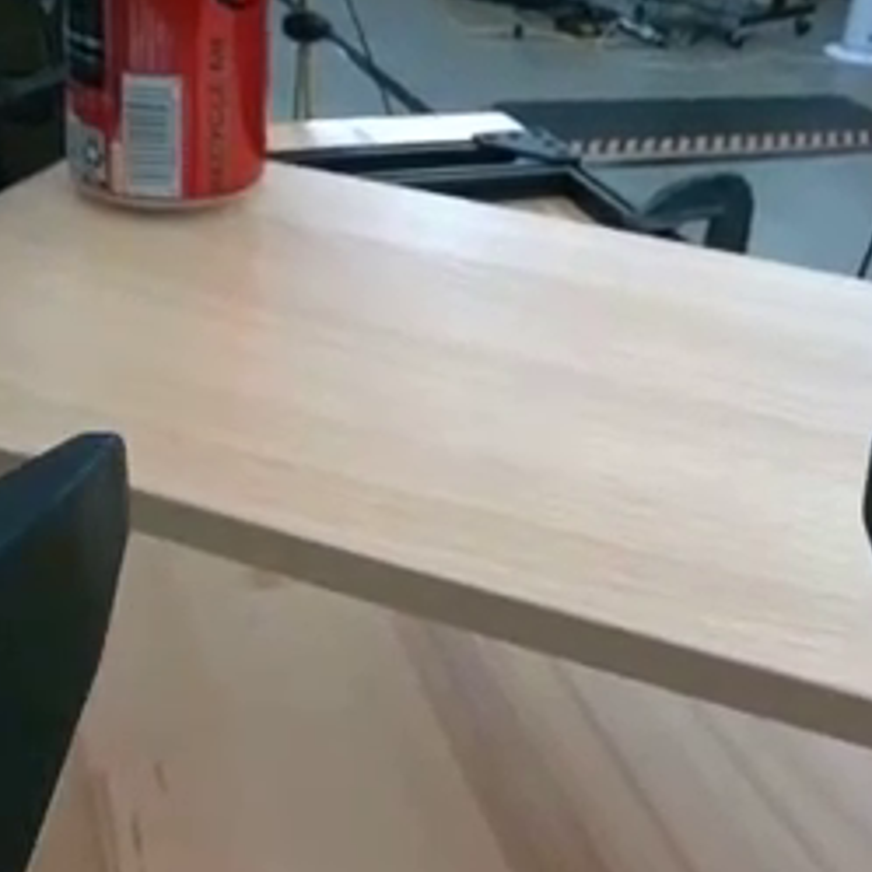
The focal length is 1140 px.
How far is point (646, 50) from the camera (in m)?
4.32
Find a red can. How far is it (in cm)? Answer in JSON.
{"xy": [162, 1], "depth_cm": 34.1}
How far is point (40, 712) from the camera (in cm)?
8.7
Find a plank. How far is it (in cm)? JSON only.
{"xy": [625, 428], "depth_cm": 28.6}
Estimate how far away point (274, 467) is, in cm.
26.1
